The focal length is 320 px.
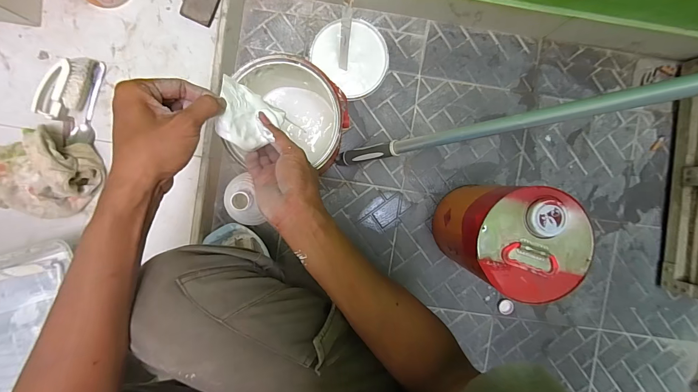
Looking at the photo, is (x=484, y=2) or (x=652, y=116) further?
(x=652, y=116)

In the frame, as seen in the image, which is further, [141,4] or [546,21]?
[546,21]

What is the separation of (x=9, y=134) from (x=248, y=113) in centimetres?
56.5

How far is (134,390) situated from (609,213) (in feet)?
3.073

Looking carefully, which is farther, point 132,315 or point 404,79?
point 404,79

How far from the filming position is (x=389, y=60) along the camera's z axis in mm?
676

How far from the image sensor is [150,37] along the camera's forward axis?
1.913 feet

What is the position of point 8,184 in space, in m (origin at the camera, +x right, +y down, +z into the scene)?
(-0.556, -0.019, 0.519)

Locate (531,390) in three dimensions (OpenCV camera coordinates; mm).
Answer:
(151, 162, 263)

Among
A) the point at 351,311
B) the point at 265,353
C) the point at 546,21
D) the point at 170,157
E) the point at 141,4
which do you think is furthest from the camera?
the point at 546,21

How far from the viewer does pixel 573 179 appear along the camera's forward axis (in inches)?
28.09

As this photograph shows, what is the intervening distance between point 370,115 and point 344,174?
140mm

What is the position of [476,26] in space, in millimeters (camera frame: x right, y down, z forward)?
(272, -362, 678)

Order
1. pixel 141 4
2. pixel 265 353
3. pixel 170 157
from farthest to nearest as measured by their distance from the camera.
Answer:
1. pixel 141 4
2. pixel 265 353
3. pixel 170 157

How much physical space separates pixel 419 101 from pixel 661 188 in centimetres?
58.1

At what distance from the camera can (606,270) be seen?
2.352 ft

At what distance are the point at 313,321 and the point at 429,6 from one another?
60.8cm

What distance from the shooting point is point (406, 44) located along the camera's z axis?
67.9 cm

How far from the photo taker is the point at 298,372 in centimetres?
33.4

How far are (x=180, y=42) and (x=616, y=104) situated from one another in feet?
2.208

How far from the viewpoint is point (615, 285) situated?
0.717 meters

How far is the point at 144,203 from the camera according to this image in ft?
0.910

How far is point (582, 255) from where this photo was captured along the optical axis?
47.5cm
